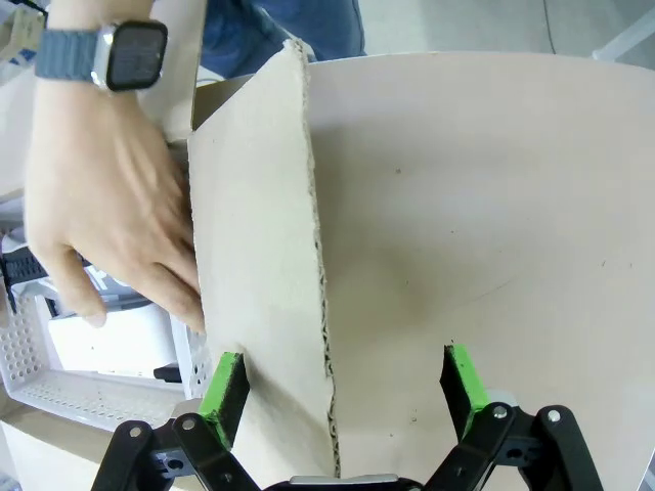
Tell me the distance between the camera and the spot at pixel x=104, y=253. I need it in centimetres.
Answer: Around 20.2 centimeters.
How far would I have to move to get from the spot at pixel x=432, y=462 to the spot at pixel x=150, y=286 in a straight line? I need it in centimetres.
Answer: Around 29.6 centimeters.
From where this photo was taken, how far away is the spot at pixel x=372, y=465? I need it in centimetres.
Answer: Around 32.9 centimeters.
